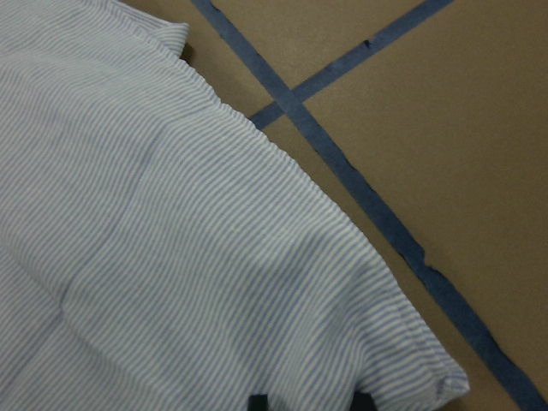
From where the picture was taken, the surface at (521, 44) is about 7.4 inches away.
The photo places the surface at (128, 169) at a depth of 7.5 inches.
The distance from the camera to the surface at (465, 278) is 6.2 inches.
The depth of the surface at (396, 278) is 6.4 inches.
